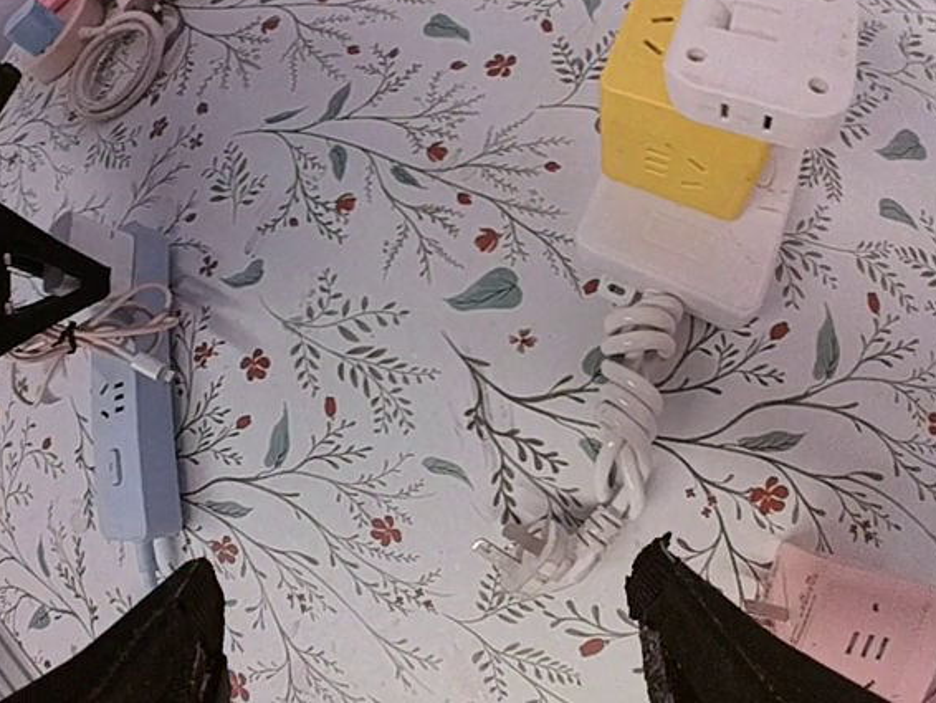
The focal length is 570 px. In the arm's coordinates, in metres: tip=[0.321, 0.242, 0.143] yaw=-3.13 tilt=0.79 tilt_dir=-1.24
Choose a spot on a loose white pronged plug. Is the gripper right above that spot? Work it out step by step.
Loose white pronged plug: at (549, 554)
Going straight down, the gripper lands at: (517, 530)
Gap right in the image ≈ 0.012 m
Gap up in the image ≈ -0.009 m
Image right, in the arm's axes = (cos(yaw), sin(yaw)) = (cos(-3.13), sin(-3.13)) = (-1.000, -0.012)
Image up, in the arm's axes = (-sin(yaw), cos(yaw)) = (0.012, -1.000)
Move = gap right × image right + gap up × image up = 0.012 × (-1.000, -0.012) + (-0.009) × (0.012, -1.000) = (-0.012, 0.009) m
Target = tip + move = (0.321, 0.242) + (-0.012, 0.009) = (0.309, 0.251) m
Length of the move = √((-0.012)² + 0.009²) = 0.015 m
Lined up (within 0.02 m)? 0.015 < 0.02, so yes
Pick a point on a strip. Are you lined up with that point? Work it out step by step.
Strip: at (128, 406)
Going straight down, the gripper lands at: (517, 530)
Gap right in the image ≈ -0.190 m
Gap up in the image ≈ 0.052 m
Image right, in the arm's axes = (cos(yaw), sin(yaw)) = (cos(-3.13), sin(-3.13)) = (-1.000, -0.012)
Image up, in the arm's axes = (-sin(yaw), cos(yaw)) = (0.012, -1.000)
Move = gap right × image right + gap up × image up = -0.190 × (-1.000, -0.012) + 0.052 × (0.012, -1.000) = (0.191, -0.050) m
Target = tip + move = (0.321, 0.242) + (0.191, -0.050) = (0.512, 0.192) m
Length of the move = √(0.191² + (-0.050)²) = 0.197 m
Lined up (within 0.02 m)? 0.197 ≥ 0.02, so no
